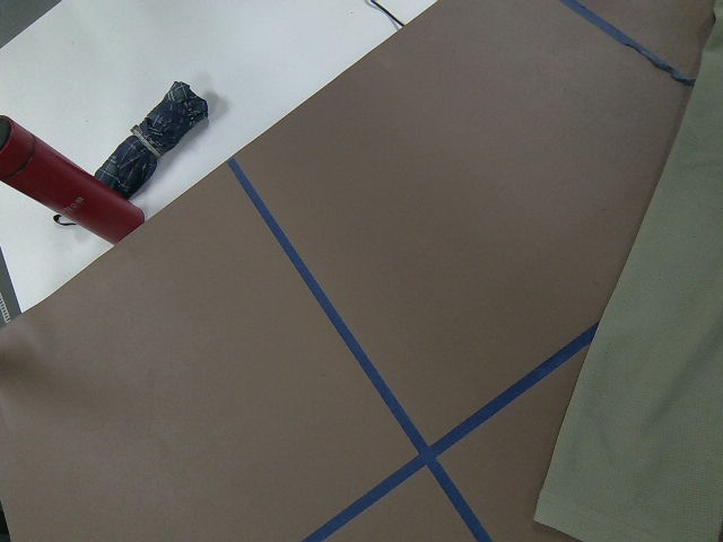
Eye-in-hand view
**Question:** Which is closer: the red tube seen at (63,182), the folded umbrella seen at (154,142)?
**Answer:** The red tube is closest.

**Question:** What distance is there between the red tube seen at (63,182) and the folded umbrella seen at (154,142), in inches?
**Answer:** Close to 6.6 in.

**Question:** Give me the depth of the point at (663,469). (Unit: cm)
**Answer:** That's 39.4 cm.

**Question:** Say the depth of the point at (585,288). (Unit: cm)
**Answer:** Depth: 45.7 cm.

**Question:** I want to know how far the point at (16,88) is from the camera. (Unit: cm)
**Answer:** About 96.8 cm.

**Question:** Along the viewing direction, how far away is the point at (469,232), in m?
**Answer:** Roughly 0.505 m.

